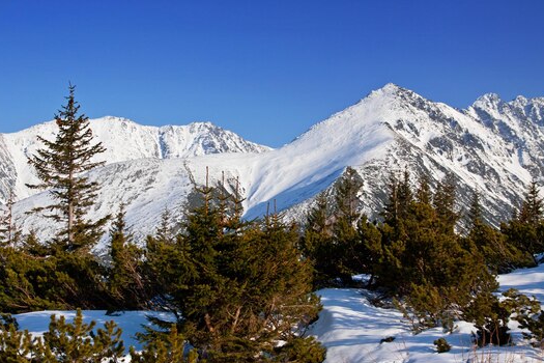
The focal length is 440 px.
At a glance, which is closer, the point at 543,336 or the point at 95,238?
the point at 543,336

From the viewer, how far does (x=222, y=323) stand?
28.5 feet

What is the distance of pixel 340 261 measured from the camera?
1430cm

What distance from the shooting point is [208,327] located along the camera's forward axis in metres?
8.52

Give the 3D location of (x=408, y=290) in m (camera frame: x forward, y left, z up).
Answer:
(11.33, -3.45, -2.77)

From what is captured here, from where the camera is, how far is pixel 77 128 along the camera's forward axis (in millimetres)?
23770

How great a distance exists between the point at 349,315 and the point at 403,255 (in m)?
2.10

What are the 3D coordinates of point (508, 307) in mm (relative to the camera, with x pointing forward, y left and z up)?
(8178, -4262, -2280)

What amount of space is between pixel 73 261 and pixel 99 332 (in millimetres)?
7130

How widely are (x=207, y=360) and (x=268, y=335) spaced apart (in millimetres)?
1319

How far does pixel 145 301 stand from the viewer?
11771mm

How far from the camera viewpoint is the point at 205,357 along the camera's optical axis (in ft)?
28.1

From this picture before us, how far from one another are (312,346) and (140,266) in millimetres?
5519

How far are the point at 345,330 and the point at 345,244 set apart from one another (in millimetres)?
5132

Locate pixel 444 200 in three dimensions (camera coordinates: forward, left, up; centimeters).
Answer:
(4971, -1896, -214)

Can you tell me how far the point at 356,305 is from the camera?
11.8 meters

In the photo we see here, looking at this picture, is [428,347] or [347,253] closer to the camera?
[428,347]

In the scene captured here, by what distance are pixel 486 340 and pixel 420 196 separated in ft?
71.3

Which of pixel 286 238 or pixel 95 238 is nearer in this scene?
pixel 286 238

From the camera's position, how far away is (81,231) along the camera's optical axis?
23.6 m

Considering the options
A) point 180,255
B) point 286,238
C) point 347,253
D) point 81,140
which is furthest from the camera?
point 81,140

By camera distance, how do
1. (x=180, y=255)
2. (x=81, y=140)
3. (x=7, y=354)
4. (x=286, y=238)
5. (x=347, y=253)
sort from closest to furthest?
1. (x=7, y=354)
2. (x=180, y=255)
3. (x=286, y=238)
4. (x=347, y=253)
5. (x=81, y=140)

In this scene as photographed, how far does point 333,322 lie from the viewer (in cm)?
1058
